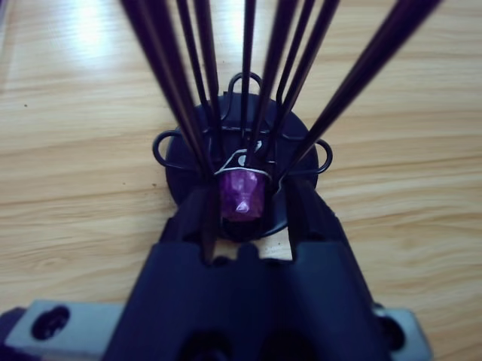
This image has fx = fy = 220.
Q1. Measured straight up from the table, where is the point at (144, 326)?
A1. 0.109 m

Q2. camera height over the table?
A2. 0.164 m

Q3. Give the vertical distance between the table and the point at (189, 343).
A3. 0.111 m

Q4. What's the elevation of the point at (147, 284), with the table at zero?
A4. 0.102 m

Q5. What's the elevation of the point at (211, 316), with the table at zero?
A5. 0.109 m

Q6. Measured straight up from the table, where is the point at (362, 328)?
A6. 0.113 m

